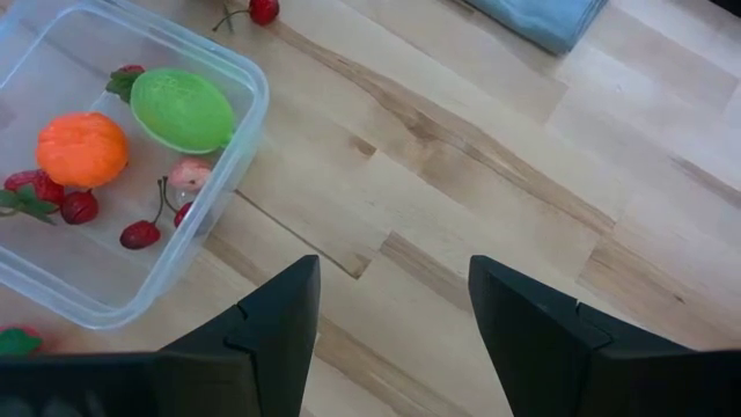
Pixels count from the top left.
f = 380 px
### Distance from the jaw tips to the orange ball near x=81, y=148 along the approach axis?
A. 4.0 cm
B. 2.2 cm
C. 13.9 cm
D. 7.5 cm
C.

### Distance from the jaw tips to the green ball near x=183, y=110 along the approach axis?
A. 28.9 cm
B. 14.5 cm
B.

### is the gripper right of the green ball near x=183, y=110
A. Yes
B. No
A.

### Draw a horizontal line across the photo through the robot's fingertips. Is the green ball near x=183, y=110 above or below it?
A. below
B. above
B.

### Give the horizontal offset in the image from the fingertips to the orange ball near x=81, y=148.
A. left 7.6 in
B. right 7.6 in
A.

